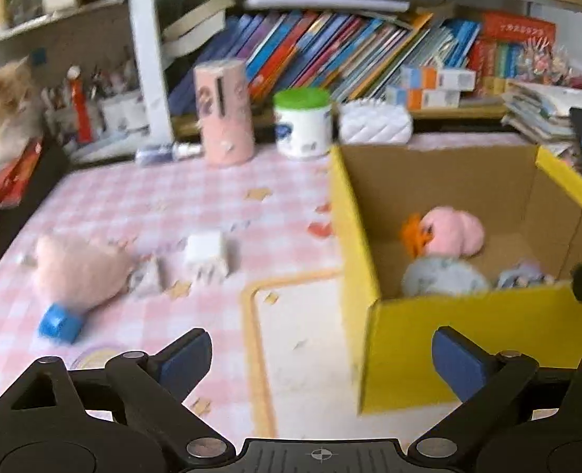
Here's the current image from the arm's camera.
Q1. Quick one: depth of pixel (348,342)? Use cm.
A1. 31.2

Q2. Could you tell me how far apart pixel (473,89) and pixel (348,342) really are? Use cm.
A2. 68.6

Q3. Find out if pixel (182,278) is farther than 20 cm from the camera
Yes or no?
A3. yes

Q4. Can you see whether pixel (547,253) or pixel (473,89) is farther from the camera?
A4. pixel (473,89)

Q5. Who's farther from the camera here, pixel (28,54) or pixel (392,114)?
A5. pixel (28,54)

Q6. Pixel (143,193) — depth? Use cm.
A6. 56.3

